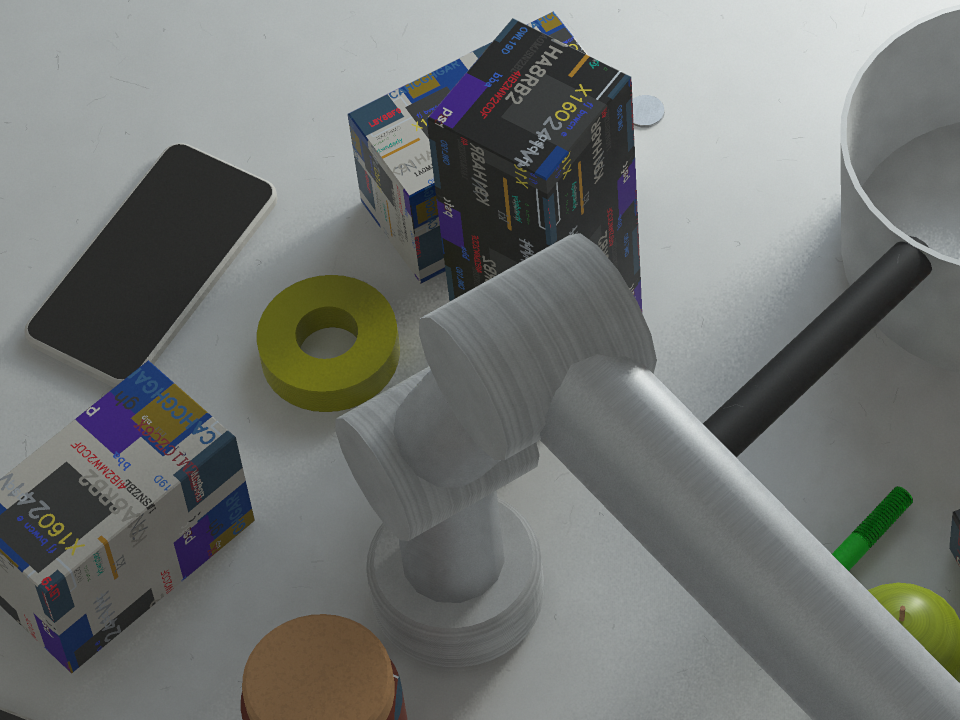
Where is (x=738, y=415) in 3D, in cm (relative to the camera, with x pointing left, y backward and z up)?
(-11.8, -159.6, -2.5)

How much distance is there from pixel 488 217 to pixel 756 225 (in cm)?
21.5

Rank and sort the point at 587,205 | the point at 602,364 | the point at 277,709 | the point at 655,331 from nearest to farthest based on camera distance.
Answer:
1. the point at 602,364
2. the point at 277,709
3. the point at 587,205
4. the point at 655,331

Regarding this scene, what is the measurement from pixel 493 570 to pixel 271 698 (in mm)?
156

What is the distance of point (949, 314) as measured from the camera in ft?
5.594

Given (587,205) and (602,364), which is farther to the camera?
(587,205)

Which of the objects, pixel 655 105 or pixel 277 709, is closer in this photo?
pixel 277 709

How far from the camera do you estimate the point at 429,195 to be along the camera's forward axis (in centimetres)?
174.2

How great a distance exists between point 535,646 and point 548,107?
0.864 feet

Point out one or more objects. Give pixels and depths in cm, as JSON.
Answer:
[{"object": "phone", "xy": [151, 264], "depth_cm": 180.5}, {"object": "coin", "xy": [647, 111], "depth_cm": 184.8}]

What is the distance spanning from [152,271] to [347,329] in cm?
10.8

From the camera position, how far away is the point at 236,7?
190.8 centimetres

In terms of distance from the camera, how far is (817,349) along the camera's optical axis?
64.08 inches

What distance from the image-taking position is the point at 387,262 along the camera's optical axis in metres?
1.806

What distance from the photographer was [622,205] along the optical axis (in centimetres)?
167.8

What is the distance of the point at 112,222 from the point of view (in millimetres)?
1822

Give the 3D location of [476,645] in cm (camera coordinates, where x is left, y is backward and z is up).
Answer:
(0.2, -165.1, -13.5)

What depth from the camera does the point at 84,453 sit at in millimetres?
1659
